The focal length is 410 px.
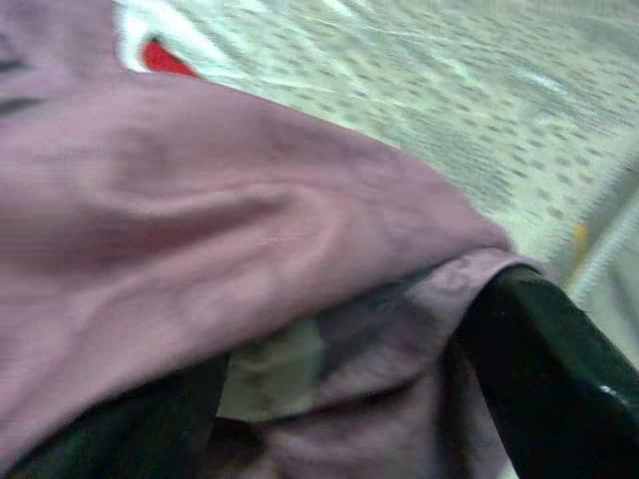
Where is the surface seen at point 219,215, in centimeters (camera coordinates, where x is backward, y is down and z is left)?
(-7.8, -0.5, 2.0)

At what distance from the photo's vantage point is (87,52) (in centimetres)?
23.7

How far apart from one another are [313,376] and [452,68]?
0.30 m

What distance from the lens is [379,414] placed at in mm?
88

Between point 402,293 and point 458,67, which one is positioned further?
point 458,67

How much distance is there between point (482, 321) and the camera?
79mm

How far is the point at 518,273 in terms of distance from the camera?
77mm

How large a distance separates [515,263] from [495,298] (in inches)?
0.41

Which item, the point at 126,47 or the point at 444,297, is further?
the point at 126,47

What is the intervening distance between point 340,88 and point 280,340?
23.2cm

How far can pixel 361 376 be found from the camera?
8.6 cm

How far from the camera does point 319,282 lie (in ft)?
0.23

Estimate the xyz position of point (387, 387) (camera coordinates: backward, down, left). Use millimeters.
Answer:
(-86, 32, -14)

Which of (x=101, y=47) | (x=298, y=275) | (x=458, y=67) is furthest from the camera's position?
(x=458, y=67)

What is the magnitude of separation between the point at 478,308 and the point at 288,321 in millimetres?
38

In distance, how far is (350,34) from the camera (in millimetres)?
322

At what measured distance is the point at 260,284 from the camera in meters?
0.07

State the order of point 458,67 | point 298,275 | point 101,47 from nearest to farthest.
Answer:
point 298,275, point 101,47, point 458,67

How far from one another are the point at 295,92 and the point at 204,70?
6.1 cm

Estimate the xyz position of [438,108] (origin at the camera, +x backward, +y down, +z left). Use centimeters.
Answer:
(-28.0, -9.1, -8.1)

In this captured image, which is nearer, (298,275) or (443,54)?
(298,275)

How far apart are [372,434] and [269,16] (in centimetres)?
32.4

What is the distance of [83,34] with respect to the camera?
24.5 cm
